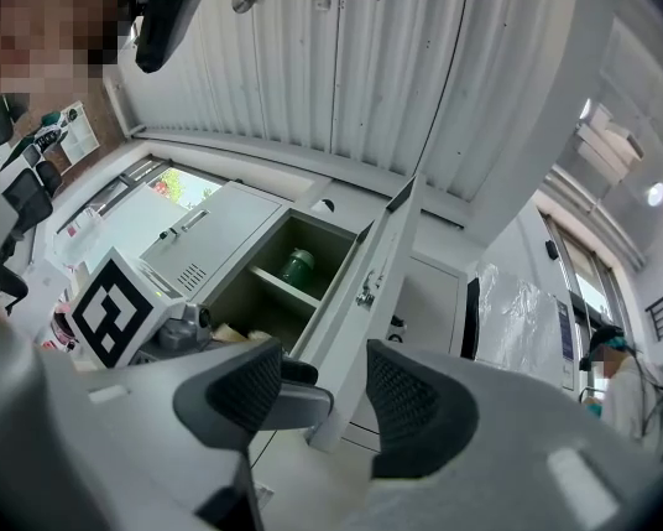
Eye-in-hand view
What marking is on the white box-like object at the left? A black and white square fiducial marker
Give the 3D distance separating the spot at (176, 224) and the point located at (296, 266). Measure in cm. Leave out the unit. 43.8
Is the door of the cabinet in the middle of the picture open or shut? The cabinet door is open.
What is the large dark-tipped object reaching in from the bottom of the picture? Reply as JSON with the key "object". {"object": "gripper"}
